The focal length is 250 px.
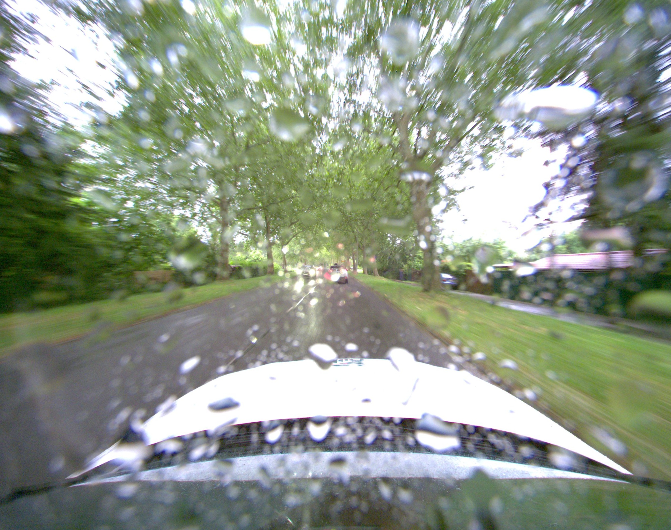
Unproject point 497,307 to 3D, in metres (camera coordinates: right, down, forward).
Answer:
(5.36, 1.48, 8.56)

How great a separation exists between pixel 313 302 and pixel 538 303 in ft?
35.8

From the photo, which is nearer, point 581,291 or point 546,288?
point 581,291

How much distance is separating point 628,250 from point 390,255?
3133 cm

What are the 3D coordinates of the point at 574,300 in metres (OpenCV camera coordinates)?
(10.70, 1.68, 11.47)

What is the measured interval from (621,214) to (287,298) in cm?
1176

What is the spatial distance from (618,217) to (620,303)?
4.39 metres

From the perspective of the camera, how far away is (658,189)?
6992 millimetres

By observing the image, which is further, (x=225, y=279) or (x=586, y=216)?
(x=225, y=279)

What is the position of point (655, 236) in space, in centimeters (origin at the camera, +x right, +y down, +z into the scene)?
(948, -80, 756)

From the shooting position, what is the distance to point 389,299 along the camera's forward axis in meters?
10.5

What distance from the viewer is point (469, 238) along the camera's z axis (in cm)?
2755

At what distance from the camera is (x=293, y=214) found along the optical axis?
87.9ft

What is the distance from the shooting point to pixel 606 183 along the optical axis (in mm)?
8099

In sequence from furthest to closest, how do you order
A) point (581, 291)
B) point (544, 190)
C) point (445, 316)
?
point (544, 190) > point (581, 291) > point (445, 316)

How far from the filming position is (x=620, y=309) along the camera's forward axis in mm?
9610

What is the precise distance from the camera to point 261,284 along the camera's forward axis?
18.3m

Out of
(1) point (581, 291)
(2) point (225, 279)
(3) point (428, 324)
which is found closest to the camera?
(3) point (428, 324)

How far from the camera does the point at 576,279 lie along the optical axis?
37.3 ft

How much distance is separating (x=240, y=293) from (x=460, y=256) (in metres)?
23.1

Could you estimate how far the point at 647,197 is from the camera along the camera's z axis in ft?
24.7

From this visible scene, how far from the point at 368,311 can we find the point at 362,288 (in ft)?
26.5

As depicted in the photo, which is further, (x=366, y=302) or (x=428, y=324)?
(x=366, y=302)
